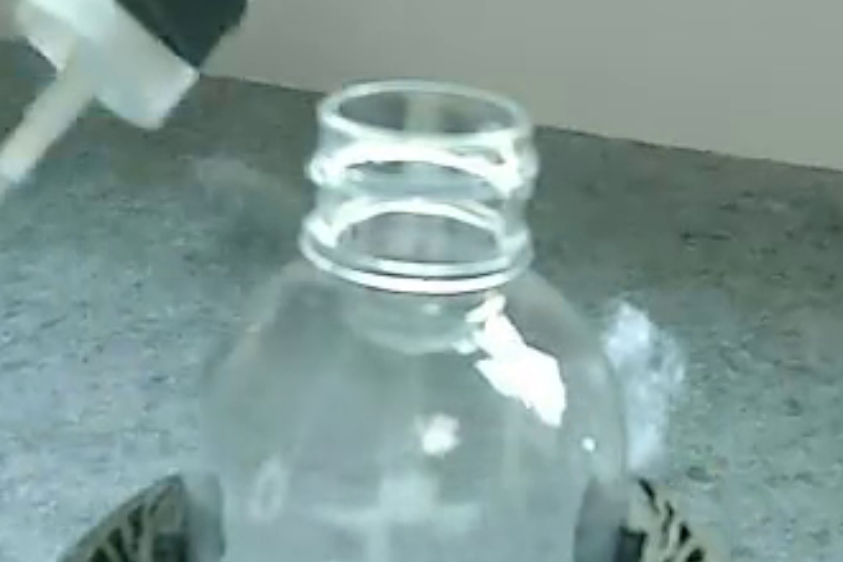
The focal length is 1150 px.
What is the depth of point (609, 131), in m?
0.466
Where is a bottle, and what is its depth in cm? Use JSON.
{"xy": [417, 427], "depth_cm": 10.4}
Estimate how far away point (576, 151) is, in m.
0.453
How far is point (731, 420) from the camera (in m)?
0.312
